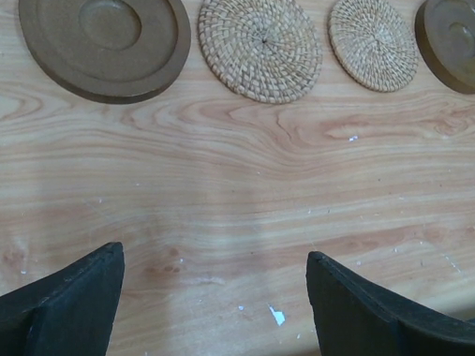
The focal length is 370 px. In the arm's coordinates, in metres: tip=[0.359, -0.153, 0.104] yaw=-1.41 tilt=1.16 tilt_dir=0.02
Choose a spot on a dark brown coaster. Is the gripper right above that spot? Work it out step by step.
Dark brown coaster: at (111, 40)
Spot straight below the gripper: (169, 274)
Error right in the image ≈ -0.053 m
Error up in the image ≈ 0.150 m
Image right, in the arm's axes = (cos(yaw), sin(yaw)) = (cos(-1.41), sin(-1.41)) = (0.160, -0.987)
Image up, in the arm's axes = (-sin(yaw), cos(yaw)) = (0.987, 0.160)
Move = error right * image right + error up * image up = -0.053 * (0.160, -0.987) + 0.150 * (0.987, 0.160) = (0.140, 0.076) m
Goal = tip + move = (0.359, -0.153) + (0.140, 0.076) = (0.499, -0.077) m
Distance to move = sqrt(0.140^2 + 0.076^2) = 0.159 m
Lined up (within 0.02 m)? 0.159 >= 0.02, so no
